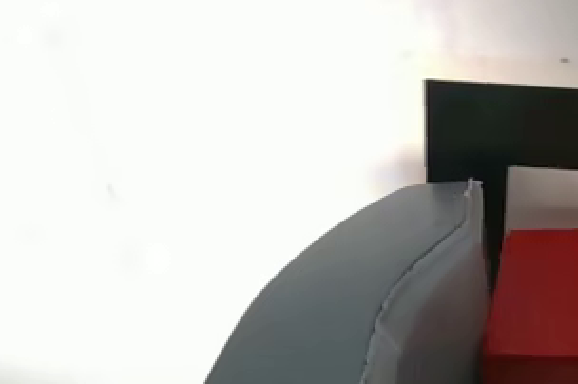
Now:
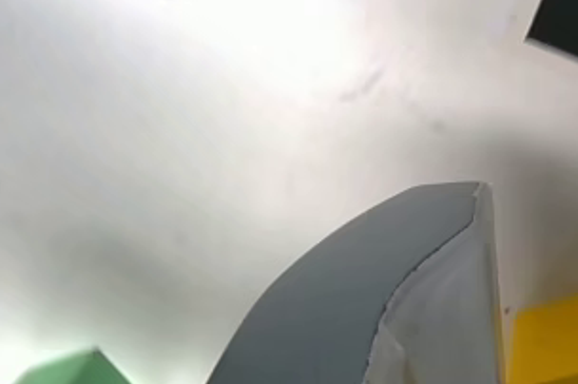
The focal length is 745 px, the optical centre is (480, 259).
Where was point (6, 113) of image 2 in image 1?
out of view
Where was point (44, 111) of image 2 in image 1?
out of view
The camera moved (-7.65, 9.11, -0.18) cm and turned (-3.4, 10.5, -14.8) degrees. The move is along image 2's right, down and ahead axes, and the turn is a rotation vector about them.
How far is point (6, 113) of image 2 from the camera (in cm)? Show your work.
In image 1: out of view, so can't triangulate
Estimated depth ≈ 23.8 cm
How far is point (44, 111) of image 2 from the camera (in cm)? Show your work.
In image 1: out of view, so can't triangulate
Estimated depth ≈ 23.6 cm
